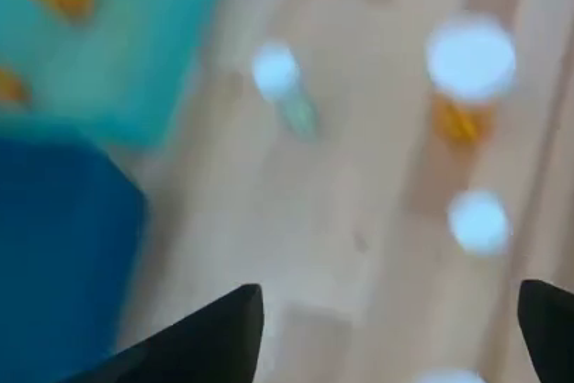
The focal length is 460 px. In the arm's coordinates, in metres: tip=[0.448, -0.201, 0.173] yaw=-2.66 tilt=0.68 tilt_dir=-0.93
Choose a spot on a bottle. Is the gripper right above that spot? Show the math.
Bottle: at (275, 65)
Going straight down, the gripper lands at: (402, 345)
Gap right in the image ≈ -0.067 m
Gap up in the image ≈ 0.158 m
Image right, in the arm's axes = (cos(yaw), sin(yaw)) = (cos(-2.66), sin(-2.66)) = (-0.886, -0.463)
Image up, in the arm's axes = (-sin(yaw), cos(yaw)) = (0.463, -0.886)
Move = gap right · image right + gap up · image up = -0.067 · (-0.886, -0.463) + 0.158 · (0.463, -0.886) = (0.133, -0.109) m
Goal = tip + move = (0.448, -0.201) + (0.133, -0.109) = (0.581, -0.310) m
Distance to move = √(0.133² + (-0.109)²) = 0.172 m
Lined up (within 0.02 m)? 0.172 ≥ 0.02, so no
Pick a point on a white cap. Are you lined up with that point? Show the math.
White cap: at (472, 57)
Going straight down, the gripper lands at: (402, 345)
Gap right in the image ≈ 0.045 m
Gap up in the image ≈ 0.147 m
Image right, in the arm's axes = (cos(yaw), sin(yaw)) = (cos(-2.66), sin(-2.66)) = (-0.886, -0.463)
Image up, in the arm's axes = (-sin(yaw), cos(yaw)) = (0.463, -0.886)
Move = gap right · image right + gap up · image up = 0.045 · (-0.886, -0.463) + 0.147 · (0.463, -0.886) = (0.028, -0.151) m
Goal = tip + move = (0.448, -0.201) + (0.028, -0.151) = (0.476, -0.352) m
Distance to move = √(0.028² + (-0.151)²) = 0.154 m
Lined up (within 0.02 m)? 0.154 ≥ 0.02, so no
